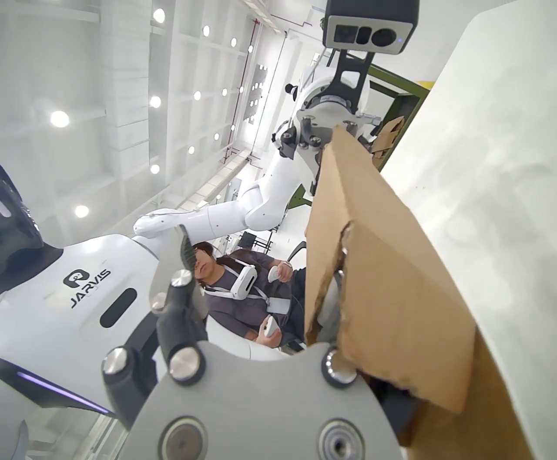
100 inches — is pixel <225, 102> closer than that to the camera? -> Nope
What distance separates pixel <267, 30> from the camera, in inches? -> Approximately 229.0 inches
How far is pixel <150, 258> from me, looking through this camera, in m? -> Approximately 0.426 metres
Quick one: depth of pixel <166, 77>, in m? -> Approximately 4.358 metres
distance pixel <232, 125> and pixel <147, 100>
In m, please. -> Approximately 3.026 metres
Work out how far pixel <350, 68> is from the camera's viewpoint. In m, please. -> Approximately 0.213 metres
